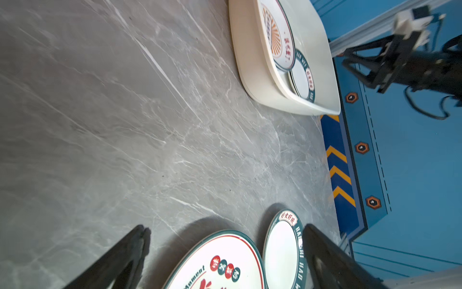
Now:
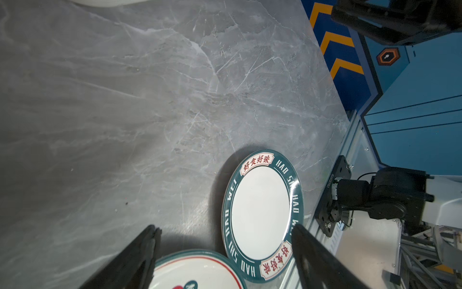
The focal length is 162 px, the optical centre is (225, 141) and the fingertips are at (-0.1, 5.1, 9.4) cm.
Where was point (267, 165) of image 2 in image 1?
[291, 225]
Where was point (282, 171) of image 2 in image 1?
[297, 234]
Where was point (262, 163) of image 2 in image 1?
[290, 221]
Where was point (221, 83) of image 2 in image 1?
[281, 159]
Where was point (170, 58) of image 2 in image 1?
[266, 133]
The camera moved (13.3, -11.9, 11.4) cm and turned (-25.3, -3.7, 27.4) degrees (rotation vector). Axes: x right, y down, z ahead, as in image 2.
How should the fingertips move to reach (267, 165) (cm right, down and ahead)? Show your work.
Same point in image 1: (291, 225)
Lens distortion: small, but non-square pixels can throw off triangulation
Estimated depth ≈ 27.5 cm
Right of the camera ≈ 7.1 cm
Down from the camera ≈ 3.7 cm
From the fingertips = (right, down, depth) − fingertips = (7.1, 3.7, 27.5) − (-0.1, 5.1, 9.4) = (7.2, -1.4, 18.1) cm
Would the fingertips close on that exact spot? no
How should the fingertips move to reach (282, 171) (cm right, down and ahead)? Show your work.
Same point in image 1: (297, 234)
Lens distortion: small, but non-square pixels can throw off triangulation
Estimated depth ≈ 29.2 cm
Right of the camera ≈ 10.3 cm
Down from the camera ≈ 5.0 cm
From the fingertips = (right, down, depth) − fingertips = (10.3, 5.0, 29.2) − (-0.1, 5.1, 9.4) = (10.4, -0.1, 19.8) cm
Would the fingertips close on that exact spot? no
